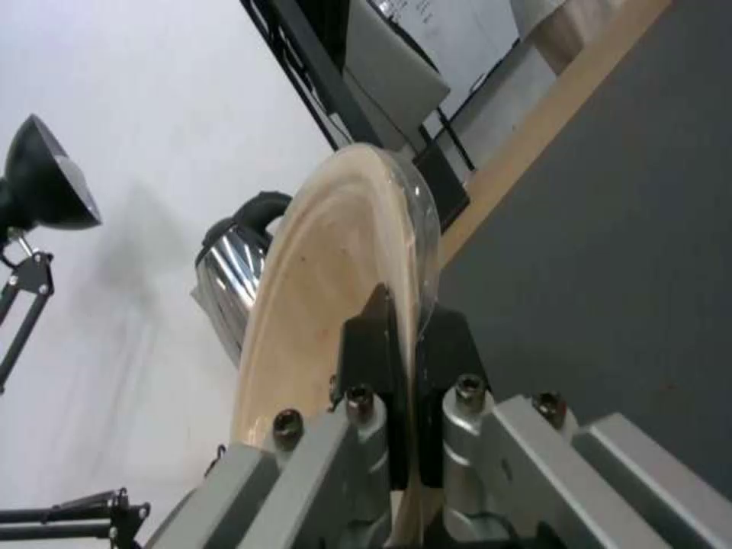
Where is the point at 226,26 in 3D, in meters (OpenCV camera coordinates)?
(-0.248, -0.337, 0.656)

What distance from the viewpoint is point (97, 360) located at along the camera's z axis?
0.662 metres

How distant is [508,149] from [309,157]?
0.352m

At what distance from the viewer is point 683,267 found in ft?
0.536

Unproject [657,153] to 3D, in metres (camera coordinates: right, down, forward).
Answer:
(0.196, -0.063, 0.247)

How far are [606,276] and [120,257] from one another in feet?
2.397

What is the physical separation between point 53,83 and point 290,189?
1.380 ft

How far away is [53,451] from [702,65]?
3.190 feet

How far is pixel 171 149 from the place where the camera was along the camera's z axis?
2.153ft

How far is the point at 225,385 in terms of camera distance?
0.689 meters

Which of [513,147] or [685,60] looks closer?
[685,60]

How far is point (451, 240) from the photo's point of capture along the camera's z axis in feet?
1.686

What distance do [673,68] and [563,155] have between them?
3.88 inches

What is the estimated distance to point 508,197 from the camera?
0.439m

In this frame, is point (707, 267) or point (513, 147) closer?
point (707, 267)

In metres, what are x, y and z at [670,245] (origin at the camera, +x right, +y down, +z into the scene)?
(0.147, -0.012, 0.178)

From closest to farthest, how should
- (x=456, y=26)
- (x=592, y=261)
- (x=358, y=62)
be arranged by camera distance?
(x=592, y=261), (x=358, y=62), (x=456, y=26)

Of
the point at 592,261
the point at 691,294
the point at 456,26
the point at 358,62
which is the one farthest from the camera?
the point at 456,26

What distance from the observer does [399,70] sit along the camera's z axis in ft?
5.389

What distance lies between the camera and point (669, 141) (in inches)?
9.71

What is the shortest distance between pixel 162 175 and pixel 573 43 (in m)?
1.253

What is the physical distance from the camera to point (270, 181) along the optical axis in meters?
0.679

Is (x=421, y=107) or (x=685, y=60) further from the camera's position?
(x=421, y=107)
